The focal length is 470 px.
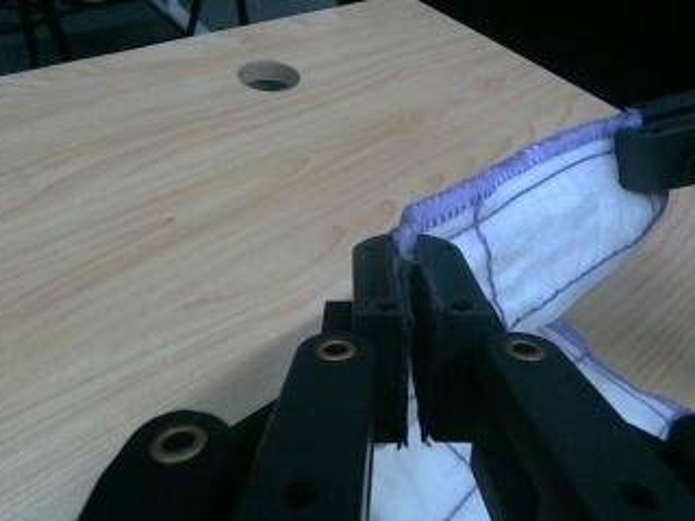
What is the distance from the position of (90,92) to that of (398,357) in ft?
1.13

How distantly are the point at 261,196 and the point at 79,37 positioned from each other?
1593 millimetres

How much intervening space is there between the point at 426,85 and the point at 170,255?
0.878ft

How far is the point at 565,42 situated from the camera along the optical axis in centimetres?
56.2

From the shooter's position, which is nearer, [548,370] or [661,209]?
[548,370]

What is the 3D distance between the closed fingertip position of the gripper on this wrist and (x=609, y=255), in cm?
8.2

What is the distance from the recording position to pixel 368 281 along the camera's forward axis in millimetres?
88

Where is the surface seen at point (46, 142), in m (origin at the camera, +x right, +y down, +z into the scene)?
(-0.187, -0.073, 0.293)

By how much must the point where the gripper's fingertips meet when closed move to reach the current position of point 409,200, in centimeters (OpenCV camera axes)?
(2.7, -4.5, 18.8)

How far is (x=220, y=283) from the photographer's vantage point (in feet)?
0.79

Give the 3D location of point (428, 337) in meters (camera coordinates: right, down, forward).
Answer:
(0.014, 0.013, 0.080)

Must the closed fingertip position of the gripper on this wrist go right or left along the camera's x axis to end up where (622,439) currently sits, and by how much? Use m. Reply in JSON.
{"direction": "right", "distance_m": 0.019}

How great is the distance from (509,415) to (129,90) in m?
0.36

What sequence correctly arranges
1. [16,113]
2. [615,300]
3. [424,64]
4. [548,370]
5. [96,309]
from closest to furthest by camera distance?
[548,370]
[96,309]
[615,300]
[16,113]
[424,64]

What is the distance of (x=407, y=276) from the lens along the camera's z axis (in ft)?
0.31

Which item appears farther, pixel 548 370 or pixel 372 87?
pixel 372 87

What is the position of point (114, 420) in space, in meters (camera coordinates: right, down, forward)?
(-0.094, 0.064, 0.190)

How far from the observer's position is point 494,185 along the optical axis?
0.12 m

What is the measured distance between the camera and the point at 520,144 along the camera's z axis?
361 mm

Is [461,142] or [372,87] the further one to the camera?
[372,87]

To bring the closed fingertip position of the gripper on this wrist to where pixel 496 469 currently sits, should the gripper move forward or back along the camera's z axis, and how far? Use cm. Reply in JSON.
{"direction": "back", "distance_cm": 4.2}

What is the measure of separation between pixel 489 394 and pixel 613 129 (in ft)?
0.41

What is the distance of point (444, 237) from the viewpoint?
104 mm

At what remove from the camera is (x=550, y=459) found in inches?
2.05

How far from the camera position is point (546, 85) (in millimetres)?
433

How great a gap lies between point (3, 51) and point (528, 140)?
1.70 m

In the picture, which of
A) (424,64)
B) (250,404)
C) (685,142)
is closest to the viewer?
(685,142)
